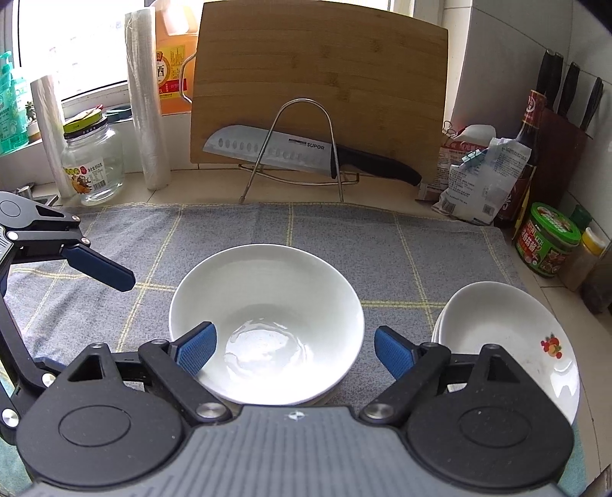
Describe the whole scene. A kitchen counter by a window is partly covered with a grey checked cloth, on which sit a big white bowl and some smaller white dishes. Behind them are an upright wooden board, a large knife, a wire stand and various jars, bottles and packets. Black robot gripper parts with blue tips fill the foreground.
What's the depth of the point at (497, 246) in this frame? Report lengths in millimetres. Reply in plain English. The estimated depth of the point at (497, 246) from the camera is 349 mm.
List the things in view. There is a white bowl, white dishes, a checked cloth, a wooden board, knives, a wire stand, a glass jar, bottles, packets and a black gripper with blue tips.
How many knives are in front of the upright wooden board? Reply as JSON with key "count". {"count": 1}
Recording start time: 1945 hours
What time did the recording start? 1945 hours
